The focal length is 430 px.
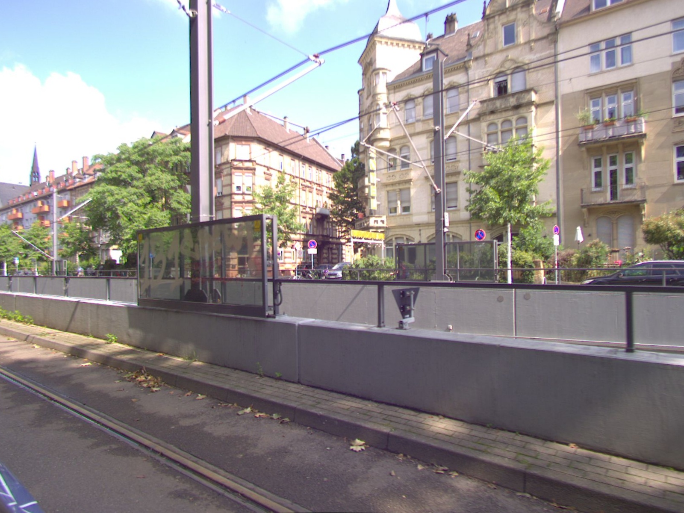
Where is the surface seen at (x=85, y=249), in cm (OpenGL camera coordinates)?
(-3153, 81, -5167)

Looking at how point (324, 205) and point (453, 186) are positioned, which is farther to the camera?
point (324, 205)

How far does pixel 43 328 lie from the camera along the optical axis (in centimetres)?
815

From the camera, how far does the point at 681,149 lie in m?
24.4

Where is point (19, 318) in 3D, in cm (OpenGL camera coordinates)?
(-796, -148, -1033)

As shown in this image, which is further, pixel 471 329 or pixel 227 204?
pixel 227 204

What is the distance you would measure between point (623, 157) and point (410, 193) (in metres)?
14.0

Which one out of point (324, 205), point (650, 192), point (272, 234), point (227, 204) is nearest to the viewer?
point (272, 234)

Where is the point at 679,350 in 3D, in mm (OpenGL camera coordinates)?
(6910, -1873, -8911)

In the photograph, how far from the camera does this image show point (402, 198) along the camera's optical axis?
1364 inches

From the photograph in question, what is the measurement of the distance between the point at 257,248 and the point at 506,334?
8219 mm

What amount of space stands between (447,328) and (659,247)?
1965cm

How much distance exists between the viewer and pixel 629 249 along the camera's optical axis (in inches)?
939

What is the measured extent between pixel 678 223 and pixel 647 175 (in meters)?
6.34

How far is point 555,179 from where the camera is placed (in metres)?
27.6

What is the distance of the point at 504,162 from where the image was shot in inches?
773

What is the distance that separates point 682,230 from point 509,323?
1391cm

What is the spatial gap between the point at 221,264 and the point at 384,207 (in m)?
30.8

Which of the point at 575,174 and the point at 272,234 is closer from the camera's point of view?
the point at 272,234

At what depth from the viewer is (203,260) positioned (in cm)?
576

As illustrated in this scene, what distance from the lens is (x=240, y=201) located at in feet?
155

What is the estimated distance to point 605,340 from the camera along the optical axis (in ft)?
31.9

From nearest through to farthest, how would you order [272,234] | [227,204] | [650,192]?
1. [272,234]
2. [650,192]
3. [227,204]
